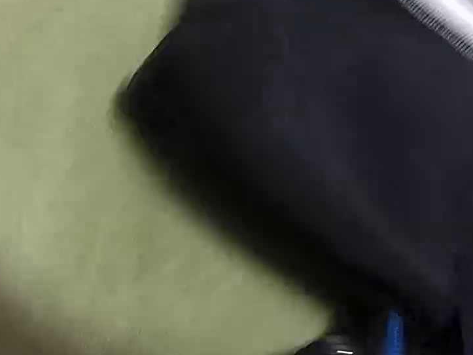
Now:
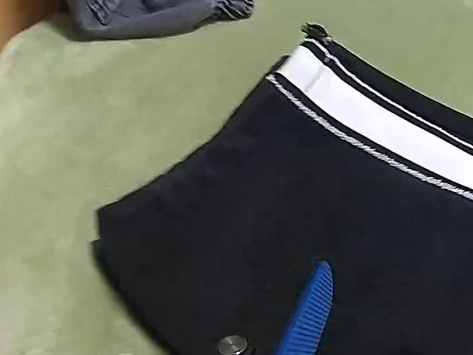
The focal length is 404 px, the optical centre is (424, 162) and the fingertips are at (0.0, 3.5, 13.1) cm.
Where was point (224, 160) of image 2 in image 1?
[296, 8]
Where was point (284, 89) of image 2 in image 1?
out of view
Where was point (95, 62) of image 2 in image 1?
out of view
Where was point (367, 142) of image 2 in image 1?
[437, 23]
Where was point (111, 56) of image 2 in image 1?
out of view
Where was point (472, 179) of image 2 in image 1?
out of view
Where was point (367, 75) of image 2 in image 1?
out of view
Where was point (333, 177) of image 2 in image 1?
[403, 47]
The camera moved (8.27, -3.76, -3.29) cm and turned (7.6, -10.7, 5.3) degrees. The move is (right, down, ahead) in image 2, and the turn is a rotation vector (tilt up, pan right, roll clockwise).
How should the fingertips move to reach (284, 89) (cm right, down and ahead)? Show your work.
In image 1: out of view, so can't triangulate
Depth by eye ≈ 23.6 cm
Right of the camera ≈ -8.7 cm
Down from the camera ≈ -4.5 cm
From the fingertips = (right, down, depth) − fingertips = (-8.7, -4.5, 23.6) − (0.0, 3.5, 13.1) = (-8.7, -8.0, 10.5) cm
Between the fingers? no
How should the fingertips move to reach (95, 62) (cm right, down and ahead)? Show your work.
In image 1: out of view, so can't triangulate
Depth by eye ≈ 20.8 cm
Right of the camera ≈ -23.4 cm
Down from the camera ≈ -7.1 cm
From the fingertips = (right, down, depth) − fingertips = (-23.4, -7.1, 20.8) − (0.0, 3.5, 13.1) = (-23.4, -10.6, 7.7) cm
Between the fingers? no
